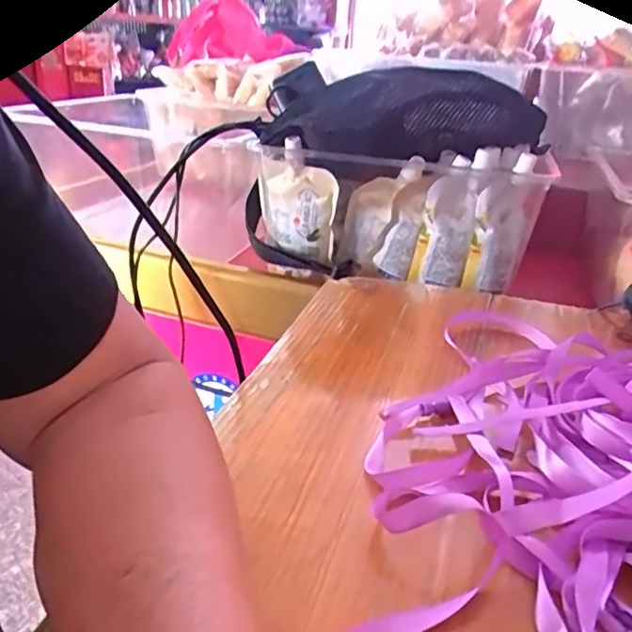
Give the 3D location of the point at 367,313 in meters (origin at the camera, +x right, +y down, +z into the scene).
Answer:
(0.041, -0.002, 0.483)

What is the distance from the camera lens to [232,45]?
114.0 cm

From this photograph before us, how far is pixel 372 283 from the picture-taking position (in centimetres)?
54.9

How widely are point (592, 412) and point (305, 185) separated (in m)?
0.375

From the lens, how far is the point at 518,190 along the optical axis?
0.586 m

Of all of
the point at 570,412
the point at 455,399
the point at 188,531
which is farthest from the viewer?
the point at 455,399

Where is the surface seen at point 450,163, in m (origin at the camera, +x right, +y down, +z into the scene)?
(0.131, -0.148, 0.579)

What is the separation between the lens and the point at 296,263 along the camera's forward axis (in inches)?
24.37

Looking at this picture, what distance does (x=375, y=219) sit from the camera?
60.3 cm

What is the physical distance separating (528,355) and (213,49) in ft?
3.245

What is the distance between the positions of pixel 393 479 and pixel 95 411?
141mm

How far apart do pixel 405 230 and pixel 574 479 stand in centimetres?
35.9

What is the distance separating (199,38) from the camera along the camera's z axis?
45.11 inches

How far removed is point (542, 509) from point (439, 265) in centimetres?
37.4

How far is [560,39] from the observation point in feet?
3.746

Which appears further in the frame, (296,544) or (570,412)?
(570,412)

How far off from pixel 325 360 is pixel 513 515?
202 millimetres

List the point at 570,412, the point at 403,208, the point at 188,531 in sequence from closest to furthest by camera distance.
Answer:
the point at 188,531
the point at 570,412
the point at 403,208

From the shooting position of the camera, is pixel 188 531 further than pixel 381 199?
No

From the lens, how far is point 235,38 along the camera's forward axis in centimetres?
113.5

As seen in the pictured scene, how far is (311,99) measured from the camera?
1.905 feet

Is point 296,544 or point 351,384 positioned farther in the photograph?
point 351,384

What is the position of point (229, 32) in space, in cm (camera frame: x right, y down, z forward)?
(-16.4, -54.1, 113.7)
